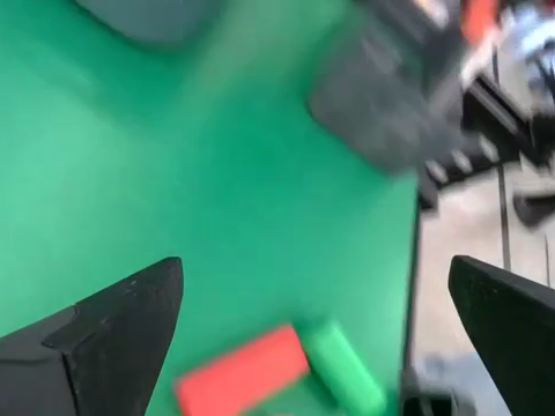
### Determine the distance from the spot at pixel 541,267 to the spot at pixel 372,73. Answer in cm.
248.1 cm

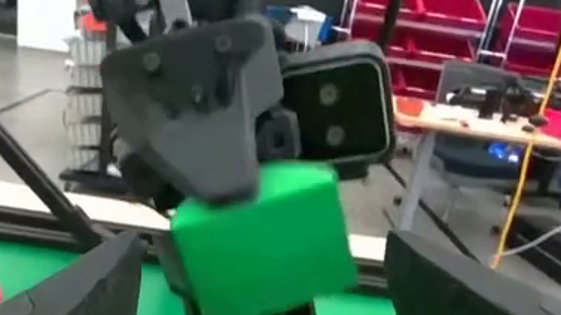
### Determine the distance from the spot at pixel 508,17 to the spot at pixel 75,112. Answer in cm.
368.4 cm

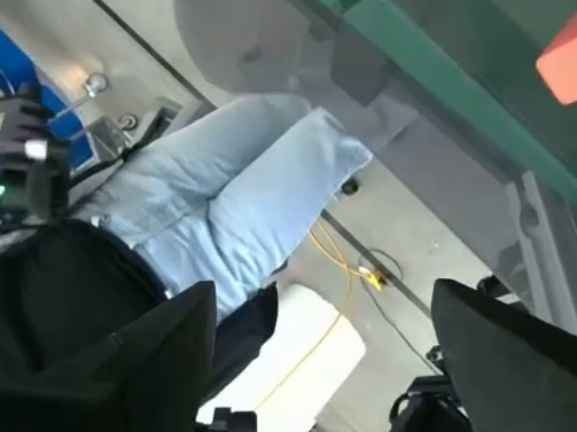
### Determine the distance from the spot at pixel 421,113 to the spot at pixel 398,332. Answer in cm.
219.3 cm

